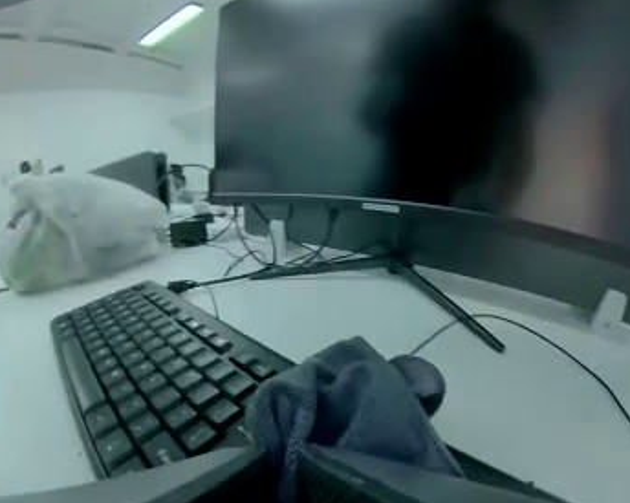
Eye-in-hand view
keyboard position in the image:
(143, 359)
larger camera distance the dark monitor at (453, 77) or point (83, 103):
point (83, 103)
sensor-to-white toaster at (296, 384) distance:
white toaster not found
